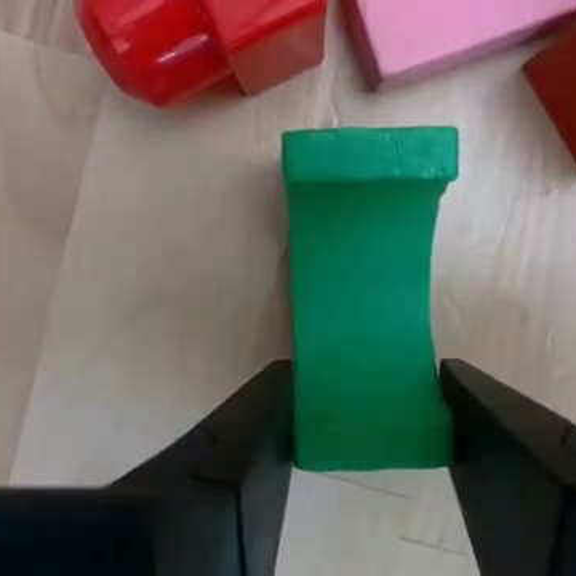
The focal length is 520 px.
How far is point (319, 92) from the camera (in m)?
0.113
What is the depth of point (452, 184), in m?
0.117
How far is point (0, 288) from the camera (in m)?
0.117
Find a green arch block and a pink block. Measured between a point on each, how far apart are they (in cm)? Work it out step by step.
Green arch block: pixel (367, 176), depth ~ 8.6 cm
Pink block: pixel (416, 37), depth ~ 9.9 cm
Gap across the image ~ 3.2 cm
Depth gap = 9.9 - 8.6 = 1.3 cm
Straight-line distance = sqrt(gap across the image**2 + depth gap**2) = sqrt(3.2**2 + 1.3**2) = 3.5 cm
